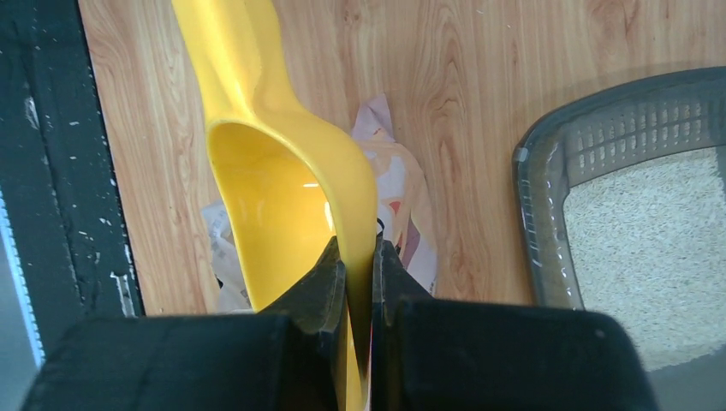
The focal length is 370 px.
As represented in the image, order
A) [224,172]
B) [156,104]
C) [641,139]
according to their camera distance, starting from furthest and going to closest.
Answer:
[156,104] > [641,139] > [224,172]

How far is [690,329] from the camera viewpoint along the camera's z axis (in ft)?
1.407

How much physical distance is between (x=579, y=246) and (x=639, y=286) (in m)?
0.089

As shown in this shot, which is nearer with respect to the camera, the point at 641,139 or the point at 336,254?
the point at 336,254

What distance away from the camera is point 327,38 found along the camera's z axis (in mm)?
383

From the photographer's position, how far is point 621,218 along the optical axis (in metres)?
0.405

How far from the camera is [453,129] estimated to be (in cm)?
39.9

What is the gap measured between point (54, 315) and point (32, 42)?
293 millimetres

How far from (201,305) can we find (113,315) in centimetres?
9.8

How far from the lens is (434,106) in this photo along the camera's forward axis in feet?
1.297

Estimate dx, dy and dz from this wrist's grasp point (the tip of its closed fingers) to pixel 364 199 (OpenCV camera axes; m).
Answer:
(0.007, -0.019, -0.037)

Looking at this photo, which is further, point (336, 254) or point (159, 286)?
point (159, 286)

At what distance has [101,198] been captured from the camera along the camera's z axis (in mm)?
397

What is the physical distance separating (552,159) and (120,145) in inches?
17.10

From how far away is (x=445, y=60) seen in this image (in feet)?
1.277

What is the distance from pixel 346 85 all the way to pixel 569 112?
21.8cm

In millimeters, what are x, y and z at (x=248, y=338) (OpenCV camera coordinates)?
(-11, 13, 36)

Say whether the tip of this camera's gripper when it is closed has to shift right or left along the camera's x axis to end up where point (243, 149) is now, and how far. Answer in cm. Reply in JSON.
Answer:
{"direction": "left", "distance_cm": 3.4}

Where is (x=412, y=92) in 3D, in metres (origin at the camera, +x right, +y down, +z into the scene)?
(0.057, -0.118, 0.393)

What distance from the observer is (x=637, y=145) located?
0.334 meters

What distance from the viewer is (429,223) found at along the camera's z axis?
0.354m

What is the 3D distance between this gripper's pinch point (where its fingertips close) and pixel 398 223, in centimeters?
12.2

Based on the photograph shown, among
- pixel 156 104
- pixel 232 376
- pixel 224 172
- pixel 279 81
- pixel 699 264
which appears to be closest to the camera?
pixel 232 376

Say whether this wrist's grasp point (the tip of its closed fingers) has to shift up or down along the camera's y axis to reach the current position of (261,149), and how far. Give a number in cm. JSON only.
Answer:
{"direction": "up", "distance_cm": 3.7}

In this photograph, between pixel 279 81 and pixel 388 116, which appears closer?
pixel 279 81

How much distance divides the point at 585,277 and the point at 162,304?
1.591ft

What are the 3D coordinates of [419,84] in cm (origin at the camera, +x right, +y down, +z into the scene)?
(6.5, -12.7, 39.2)
